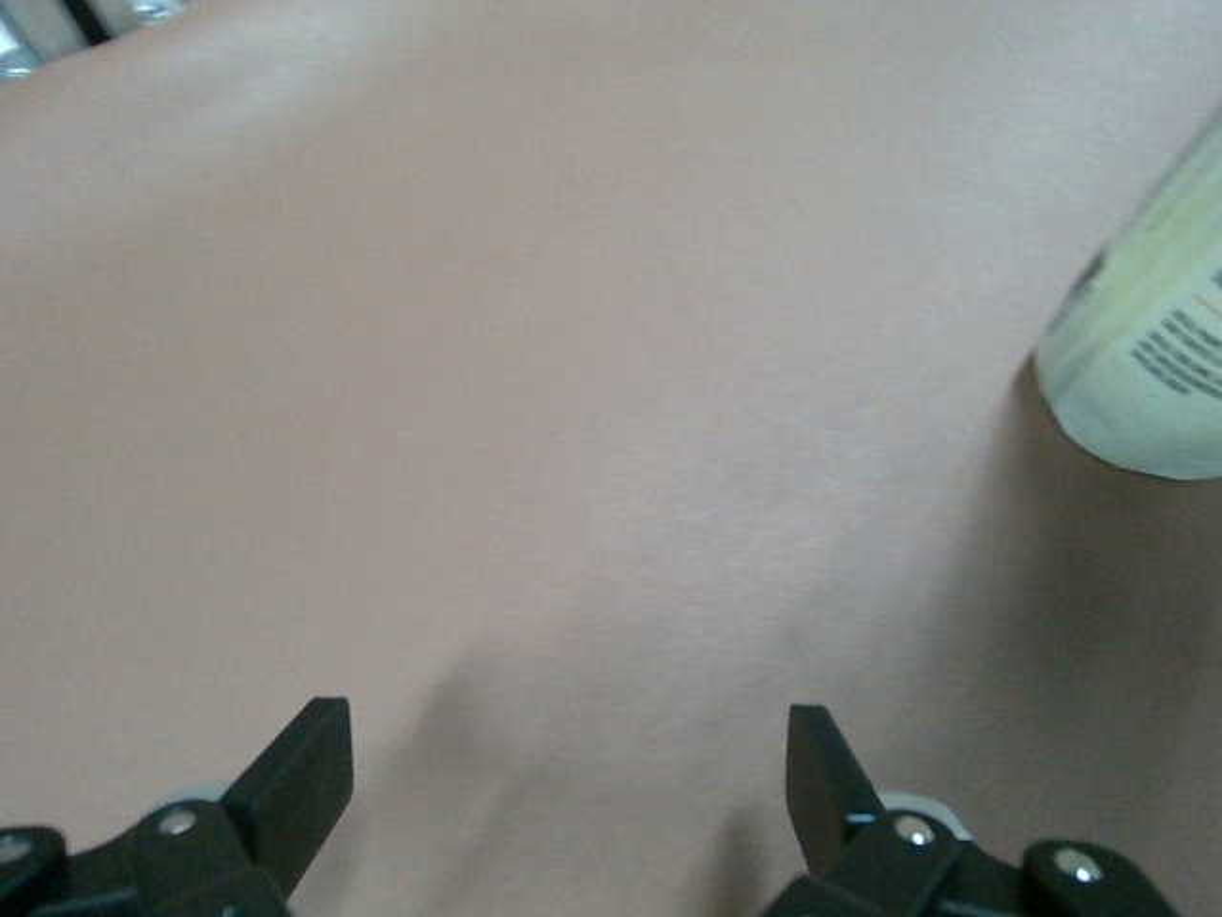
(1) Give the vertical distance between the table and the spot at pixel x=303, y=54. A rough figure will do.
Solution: 0cm
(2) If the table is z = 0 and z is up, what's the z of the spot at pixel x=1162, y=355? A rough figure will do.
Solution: 4cm
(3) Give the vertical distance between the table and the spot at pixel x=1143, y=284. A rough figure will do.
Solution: 5cm
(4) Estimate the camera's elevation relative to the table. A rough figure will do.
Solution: 19cm
